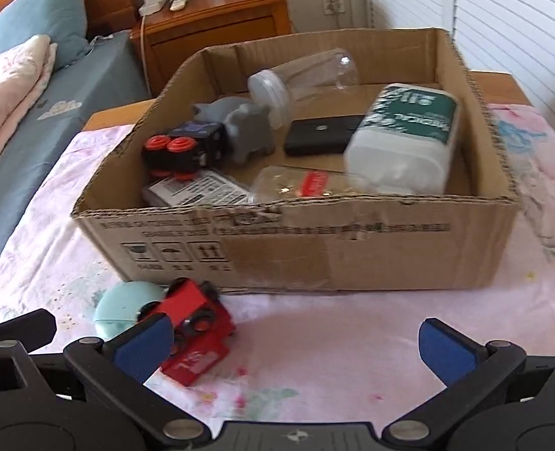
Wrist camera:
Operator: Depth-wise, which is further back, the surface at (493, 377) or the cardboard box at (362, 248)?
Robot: The cardboard box at (362, 248)
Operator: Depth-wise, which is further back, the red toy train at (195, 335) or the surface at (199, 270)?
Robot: The surface at (199, 270)
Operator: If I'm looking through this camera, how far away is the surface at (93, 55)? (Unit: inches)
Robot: About 38.5 in
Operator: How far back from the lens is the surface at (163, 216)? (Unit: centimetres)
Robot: About 19.4 cm
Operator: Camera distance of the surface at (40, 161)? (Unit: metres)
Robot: About 0.622 m
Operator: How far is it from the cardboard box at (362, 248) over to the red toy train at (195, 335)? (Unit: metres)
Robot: About 0.097 m
